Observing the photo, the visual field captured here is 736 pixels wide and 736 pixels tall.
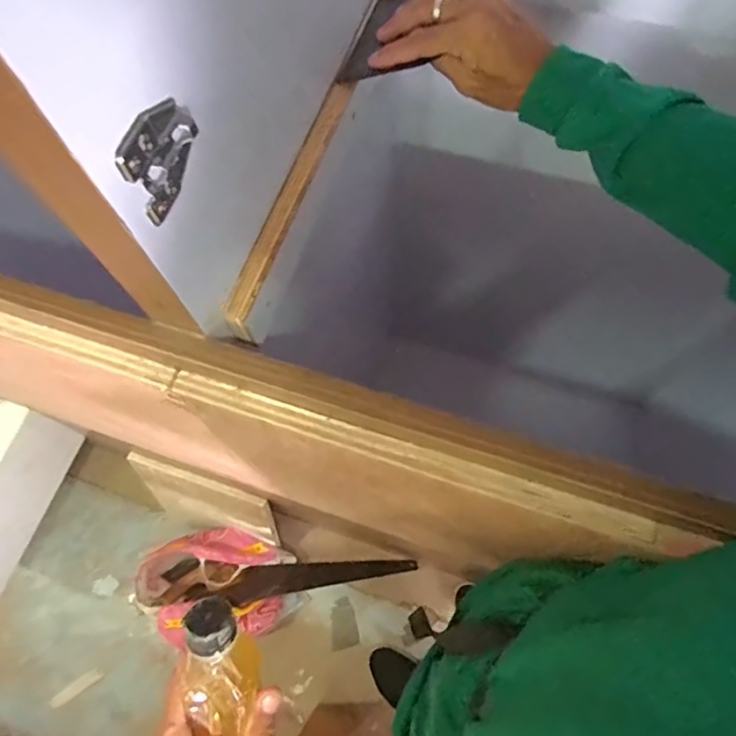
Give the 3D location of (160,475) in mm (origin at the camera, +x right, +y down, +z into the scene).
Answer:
(-433, 224, 1174)

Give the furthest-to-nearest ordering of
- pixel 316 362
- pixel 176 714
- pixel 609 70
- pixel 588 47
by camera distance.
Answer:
pixel 316 362 > pixel 588 47 > pixel 609 70 > pixel 176 714

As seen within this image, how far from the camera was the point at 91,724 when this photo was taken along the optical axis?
1270 mm

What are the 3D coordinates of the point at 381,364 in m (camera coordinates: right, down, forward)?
(0.031, -0.010, 1.273)

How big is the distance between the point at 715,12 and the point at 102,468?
153.9cm

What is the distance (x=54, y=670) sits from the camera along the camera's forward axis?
1.293 m

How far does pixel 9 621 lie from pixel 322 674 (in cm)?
71.9

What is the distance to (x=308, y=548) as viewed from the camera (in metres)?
1.312

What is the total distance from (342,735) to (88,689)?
62.8 cm

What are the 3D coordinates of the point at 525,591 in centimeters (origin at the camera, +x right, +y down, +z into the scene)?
(12.6, 17.8, 45.6)

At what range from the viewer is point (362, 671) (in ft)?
4.167

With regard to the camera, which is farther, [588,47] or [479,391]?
[479,391]

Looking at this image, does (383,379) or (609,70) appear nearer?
(609,70)

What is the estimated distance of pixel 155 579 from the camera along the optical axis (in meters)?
1.288

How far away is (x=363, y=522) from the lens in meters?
1.325

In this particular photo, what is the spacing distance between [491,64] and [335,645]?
1214 millimetres

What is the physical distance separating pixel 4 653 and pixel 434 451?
1.356 metres

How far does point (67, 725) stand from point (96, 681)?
93 millimetres

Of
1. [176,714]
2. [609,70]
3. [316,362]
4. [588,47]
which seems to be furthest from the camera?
[316,362]

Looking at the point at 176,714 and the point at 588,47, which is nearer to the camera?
the point at 176,714

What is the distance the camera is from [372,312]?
1.210 m

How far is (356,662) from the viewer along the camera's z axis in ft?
4.183

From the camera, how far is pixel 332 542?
132.0cm
